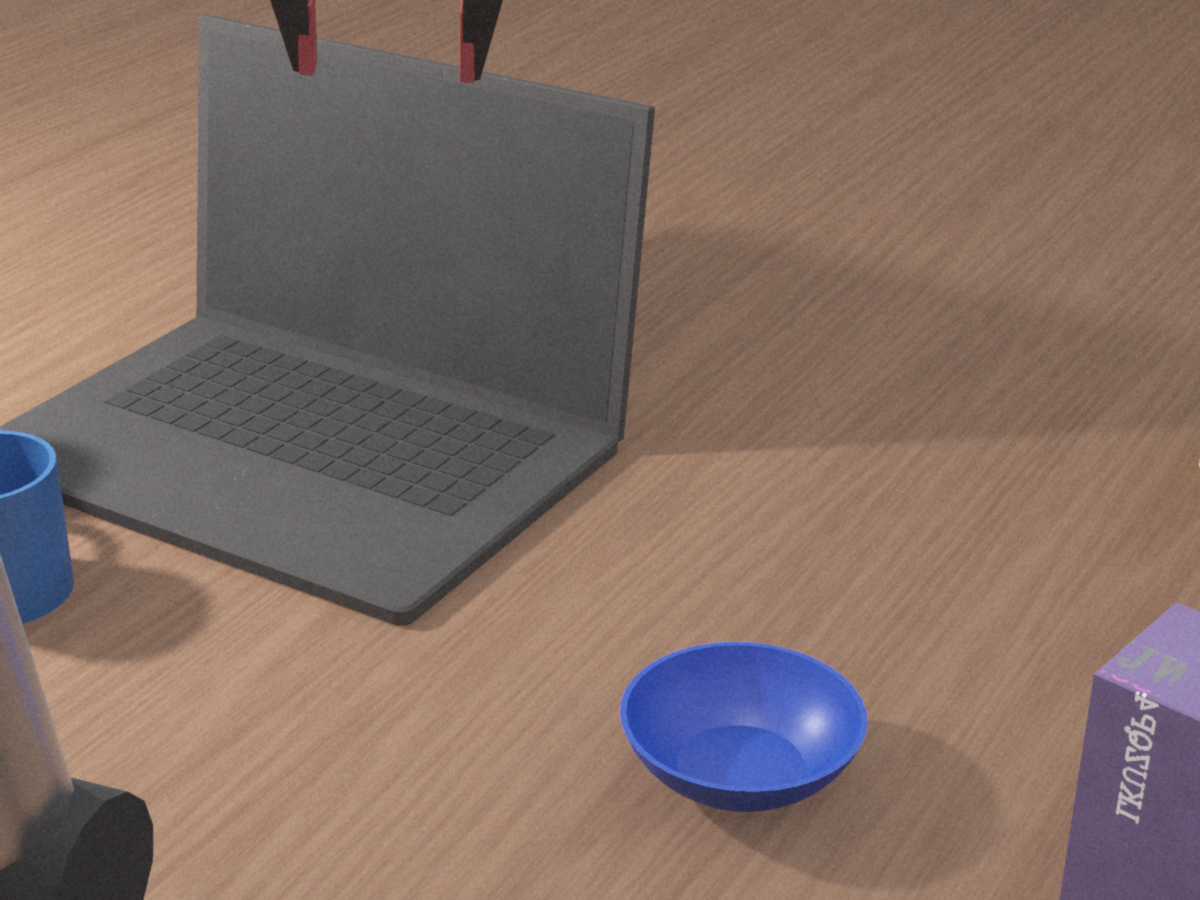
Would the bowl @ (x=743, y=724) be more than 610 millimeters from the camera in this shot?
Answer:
yep
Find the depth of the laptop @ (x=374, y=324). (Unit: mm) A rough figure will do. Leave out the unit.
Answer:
1291
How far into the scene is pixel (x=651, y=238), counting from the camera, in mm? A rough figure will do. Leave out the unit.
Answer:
1516
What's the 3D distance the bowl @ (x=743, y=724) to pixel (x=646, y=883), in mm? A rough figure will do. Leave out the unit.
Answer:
121
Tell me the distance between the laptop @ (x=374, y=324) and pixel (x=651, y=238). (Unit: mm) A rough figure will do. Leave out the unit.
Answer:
301
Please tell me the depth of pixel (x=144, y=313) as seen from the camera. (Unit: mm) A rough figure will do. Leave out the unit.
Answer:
1399
